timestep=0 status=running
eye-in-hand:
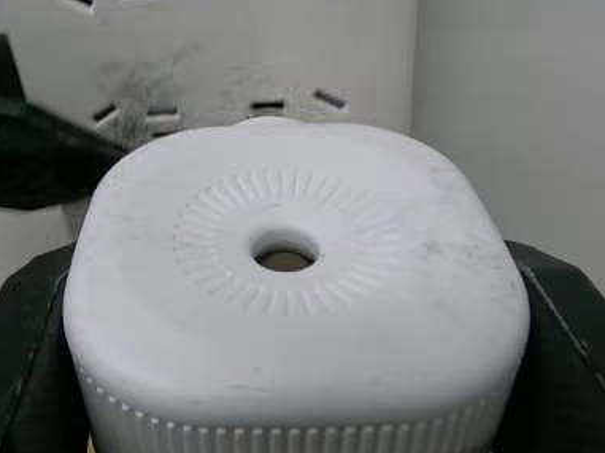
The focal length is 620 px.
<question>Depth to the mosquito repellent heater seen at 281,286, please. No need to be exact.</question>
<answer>about 0.07 metres</answer>
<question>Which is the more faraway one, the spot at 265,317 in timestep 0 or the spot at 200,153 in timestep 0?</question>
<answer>the spot at 200,153 in timestep 0</answer>
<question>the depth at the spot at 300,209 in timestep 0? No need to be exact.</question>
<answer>about 0.09 metres</answer>
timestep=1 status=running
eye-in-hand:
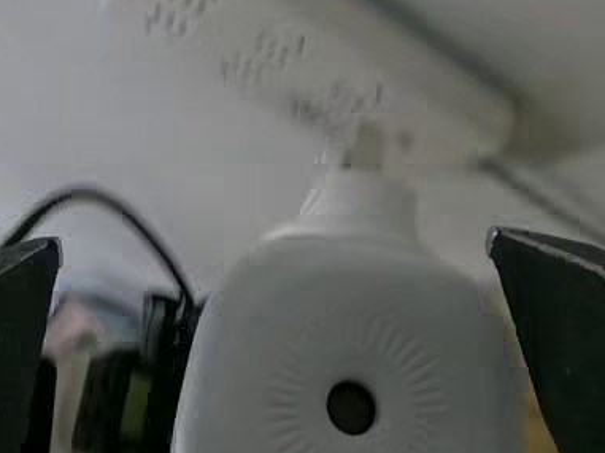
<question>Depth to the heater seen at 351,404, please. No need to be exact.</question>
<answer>about 0.09 metres</answer>
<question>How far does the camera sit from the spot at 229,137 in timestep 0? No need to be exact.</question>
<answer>about 0.10 metres</answer>
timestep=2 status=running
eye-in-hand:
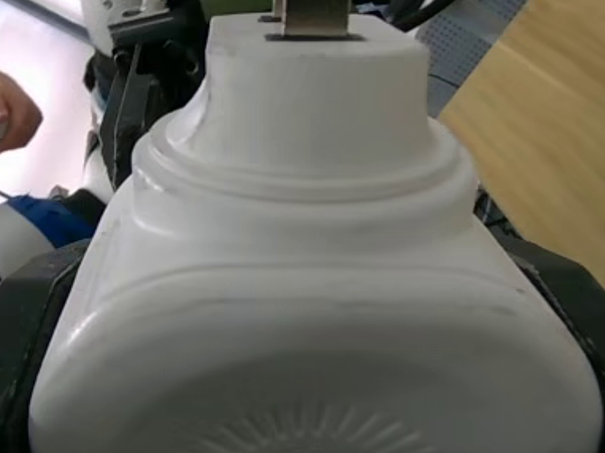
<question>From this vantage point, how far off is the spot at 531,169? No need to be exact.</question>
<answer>about 0.49 metres</answer>
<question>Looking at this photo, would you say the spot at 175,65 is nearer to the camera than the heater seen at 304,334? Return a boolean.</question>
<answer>false</answer>
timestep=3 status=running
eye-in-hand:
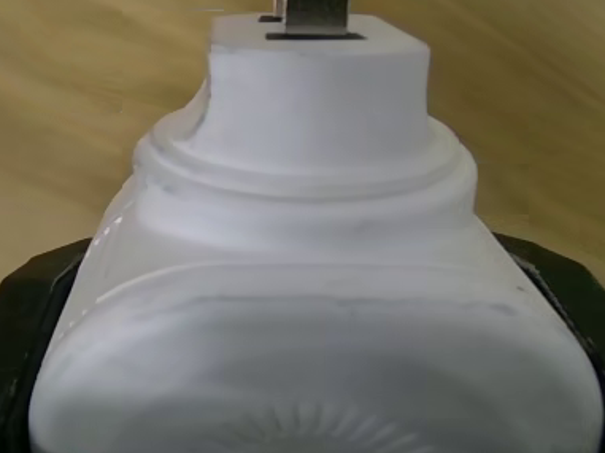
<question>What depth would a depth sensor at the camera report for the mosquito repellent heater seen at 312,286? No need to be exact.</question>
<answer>about 0.06 metres</answer>
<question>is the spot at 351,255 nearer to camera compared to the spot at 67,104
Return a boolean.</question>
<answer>true</answer>
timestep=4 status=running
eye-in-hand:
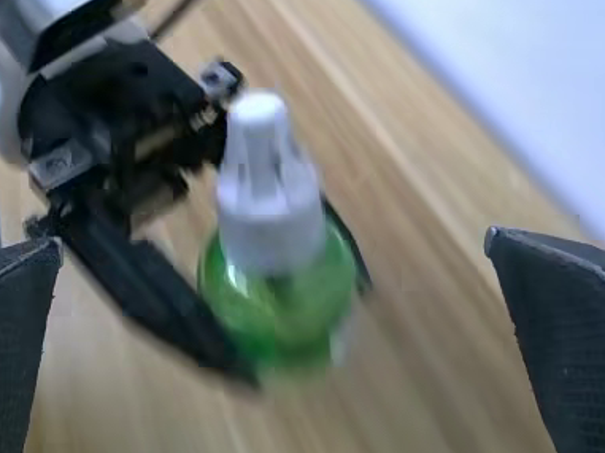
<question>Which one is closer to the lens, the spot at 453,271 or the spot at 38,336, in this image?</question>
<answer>the spot at 38,336</answer>
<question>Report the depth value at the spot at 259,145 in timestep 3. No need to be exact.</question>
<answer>about 0.06 metres</answer>
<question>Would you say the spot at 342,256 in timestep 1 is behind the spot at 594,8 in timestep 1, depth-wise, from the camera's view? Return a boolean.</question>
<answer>false</answer>
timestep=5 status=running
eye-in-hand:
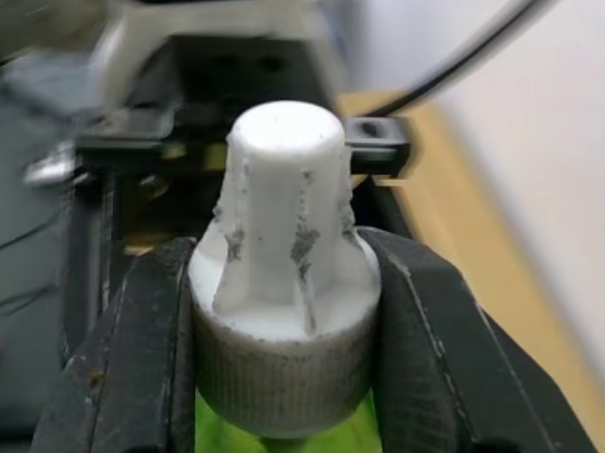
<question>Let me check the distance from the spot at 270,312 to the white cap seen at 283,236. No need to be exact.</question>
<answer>about 0.01 metres</answer>
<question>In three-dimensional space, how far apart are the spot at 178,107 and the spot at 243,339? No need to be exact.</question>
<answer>about 0.08 metres</answer>
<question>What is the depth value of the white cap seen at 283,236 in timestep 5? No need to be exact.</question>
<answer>about 0.08 metres</answer>
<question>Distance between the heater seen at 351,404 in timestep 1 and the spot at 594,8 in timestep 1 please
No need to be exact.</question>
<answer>about 0.20 metres</answer>
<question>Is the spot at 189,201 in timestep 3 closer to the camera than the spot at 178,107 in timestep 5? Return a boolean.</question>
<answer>true</answer>
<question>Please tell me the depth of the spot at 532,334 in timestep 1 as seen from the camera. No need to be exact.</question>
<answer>about 0.10 metres</answer>
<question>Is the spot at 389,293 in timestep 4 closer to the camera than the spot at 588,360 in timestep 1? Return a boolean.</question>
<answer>false</answer>
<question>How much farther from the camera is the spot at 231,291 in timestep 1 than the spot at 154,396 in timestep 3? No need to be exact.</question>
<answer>0.04 metres</answer>
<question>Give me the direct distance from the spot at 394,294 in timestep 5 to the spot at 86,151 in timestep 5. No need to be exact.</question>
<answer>about 0.08 metres</answer>
